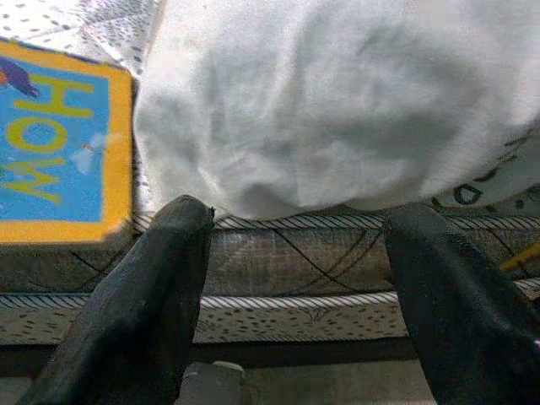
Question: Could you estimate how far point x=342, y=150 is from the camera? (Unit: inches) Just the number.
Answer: 6.4

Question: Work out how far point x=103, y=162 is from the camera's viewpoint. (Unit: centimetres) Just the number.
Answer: 22.2

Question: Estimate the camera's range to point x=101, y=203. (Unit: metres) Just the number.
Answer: 0.206

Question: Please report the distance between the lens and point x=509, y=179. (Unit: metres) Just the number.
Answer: 0.176

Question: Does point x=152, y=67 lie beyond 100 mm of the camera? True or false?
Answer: true

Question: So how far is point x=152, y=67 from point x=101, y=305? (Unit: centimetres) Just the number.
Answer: 14.9

